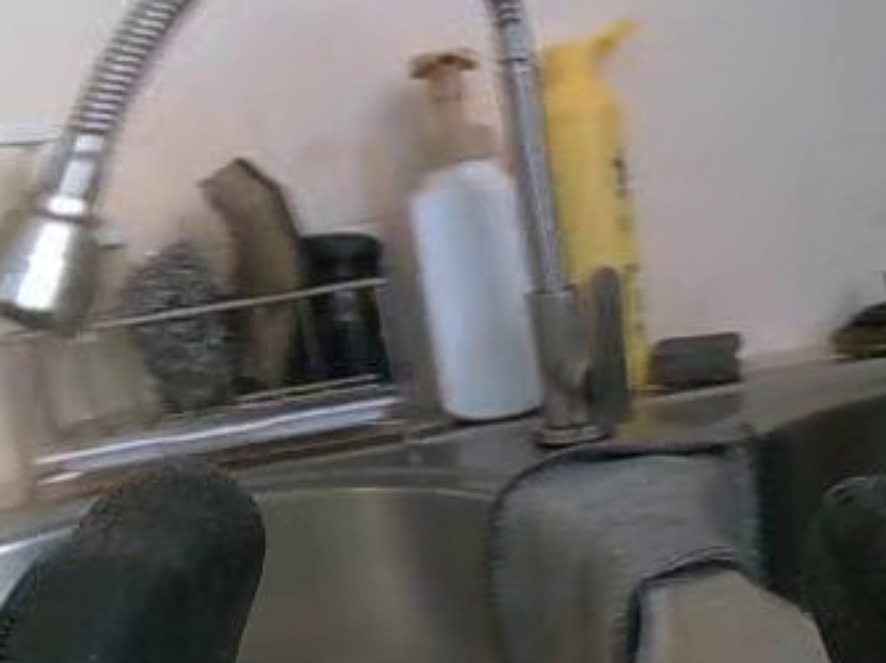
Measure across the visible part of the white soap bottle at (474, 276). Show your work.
Real size ≈ 19.2 cm
Endpoints: (440, 54), (496, 416)
Apparent size = sqrt((496 - 440)^2 + (416 - 54)^2) = 366 px
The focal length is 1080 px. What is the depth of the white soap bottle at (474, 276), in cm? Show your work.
Distance = focal length * real size / apparent size = 1080 * 19.2 / 366 = 56.7 cm
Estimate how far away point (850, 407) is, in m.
0.538
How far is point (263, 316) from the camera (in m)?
0.556
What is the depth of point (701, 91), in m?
0.613
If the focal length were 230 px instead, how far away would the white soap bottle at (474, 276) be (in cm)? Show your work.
Distance = focal length * real size / apparent size = 230 * 19.2 / 366 = 12.1 cm
